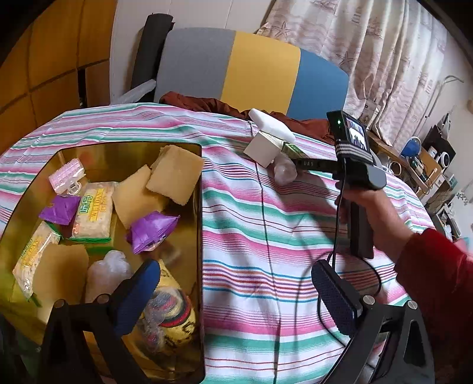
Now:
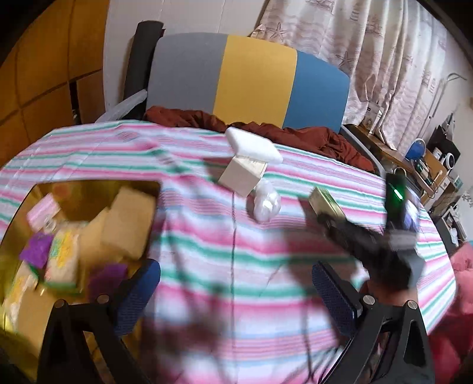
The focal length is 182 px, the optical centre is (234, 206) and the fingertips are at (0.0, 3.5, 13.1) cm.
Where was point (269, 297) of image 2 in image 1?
[296, 244]
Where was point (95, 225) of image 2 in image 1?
[134, 180]
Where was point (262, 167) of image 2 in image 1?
[280, 142]
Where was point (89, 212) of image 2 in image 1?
[117, 176]
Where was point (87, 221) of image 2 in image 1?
[118, 182]
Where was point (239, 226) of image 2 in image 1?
[264, 187]
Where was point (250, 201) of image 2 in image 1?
[270, 170]
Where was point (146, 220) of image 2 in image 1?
[196, 171]
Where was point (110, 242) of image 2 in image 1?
[156, 190]
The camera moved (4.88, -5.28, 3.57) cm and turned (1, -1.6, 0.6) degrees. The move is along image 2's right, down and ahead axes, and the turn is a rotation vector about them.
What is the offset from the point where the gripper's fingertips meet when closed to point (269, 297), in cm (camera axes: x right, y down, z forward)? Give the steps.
In image 1: (296, 244)
Lens distortion: too large to triangulate
Estimated depth ≈ 19.0 cm
Right of the camera ≈ 4.0 cm
Down from the camera ≈ 10.6 cm
Offset = (right, down, depth) − fingertips = (4.0, 10.6, 19.0) − (0.0, 3.5, 13.1) = (4.0, 7.1, 5.9) cm
Between the fingers? no
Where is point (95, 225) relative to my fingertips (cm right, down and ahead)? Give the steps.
In image 1: (134, 180)
Lens distortion: too large to triangulate
Estimated depth ≈ 17.3 cm
Right of the camera ≈ -17.1 cm
Down from the camera ≈ 2.3 cm
Offset = (right, down, depth) − fingertips = (-17.1, 2.3, 17.3) − (0.0, 3.5, 13.1) = (-17.1, -1.2, 4.2) cm
Between the fingers? no
